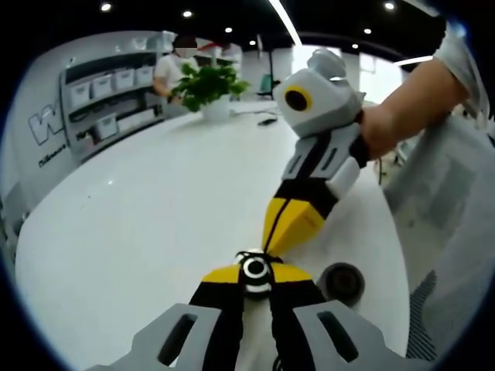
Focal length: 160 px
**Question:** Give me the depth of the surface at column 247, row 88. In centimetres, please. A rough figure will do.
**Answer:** 65 cm.

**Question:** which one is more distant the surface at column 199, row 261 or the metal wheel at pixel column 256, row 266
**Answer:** The surface at column 199, row 261.

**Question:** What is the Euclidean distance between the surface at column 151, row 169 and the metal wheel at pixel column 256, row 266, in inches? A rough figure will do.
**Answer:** 13 in.

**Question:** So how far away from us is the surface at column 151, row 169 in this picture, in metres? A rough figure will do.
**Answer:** 0.34 m.

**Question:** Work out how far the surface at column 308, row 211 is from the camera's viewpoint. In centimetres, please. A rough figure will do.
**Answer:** 12 cm.

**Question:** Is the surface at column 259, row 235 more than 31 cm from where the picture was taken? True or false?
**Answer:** False.

